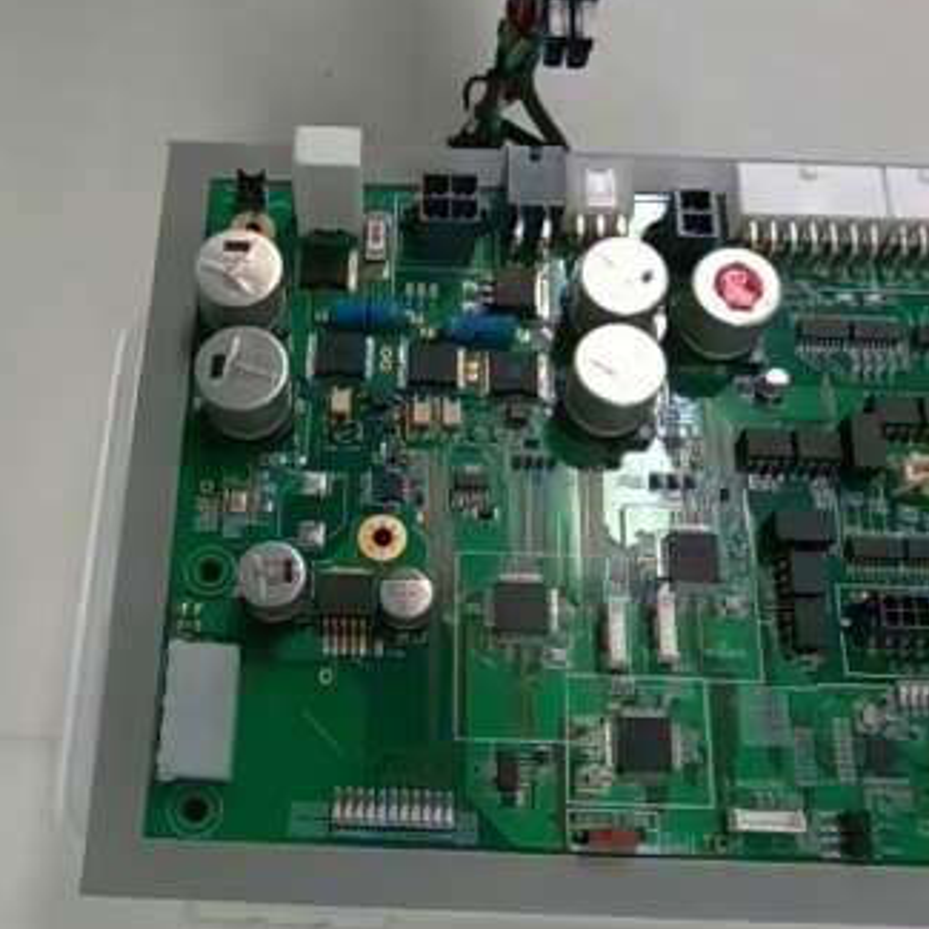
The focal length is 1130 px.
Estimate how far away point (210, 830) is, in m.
0.200
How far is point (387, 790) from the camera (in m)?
0.202
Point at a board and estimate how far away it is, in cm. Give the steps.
Position in the image: (656, 636)
Endpoints: (606, 853), (626, 205)
Apparent size = sqrt((626 - 606)**2 + (853 - 205)**2) = 648 px
Real size ~ 13.0 cm
Distance = focal length * real size / apparent size = 1130 * 13.0 / 648 = 22.7 cm
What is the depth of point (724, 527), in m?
0.217
